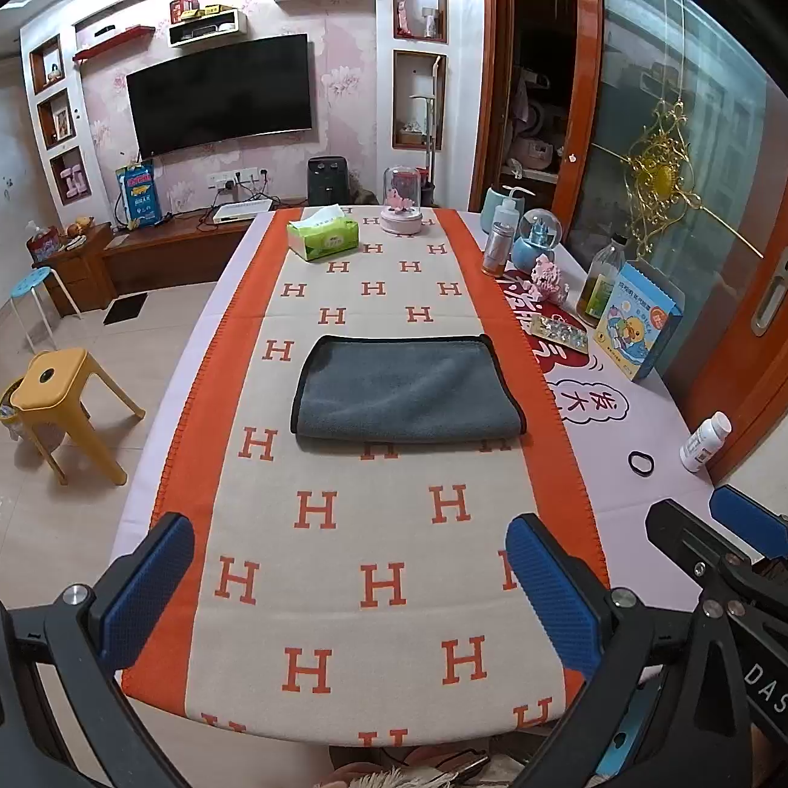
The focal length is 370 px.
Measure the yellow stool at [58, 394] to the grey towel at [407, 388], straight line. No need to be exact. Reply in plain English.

Straight-line distance, the yellow stool at [58, 394] to the grey towel at [407, 388]: 44 in.

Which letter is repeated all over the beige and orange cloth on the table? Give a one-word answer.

H

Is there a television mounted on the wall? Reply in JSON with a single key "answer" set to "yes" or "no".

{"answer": "yes"}

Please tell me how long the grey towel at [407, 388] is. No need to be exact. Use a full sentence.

Judging from the image, the grey towel at [407, 388] is about 12 in long.

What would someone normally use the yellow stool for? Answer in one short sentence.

It is normally used for sitting on.

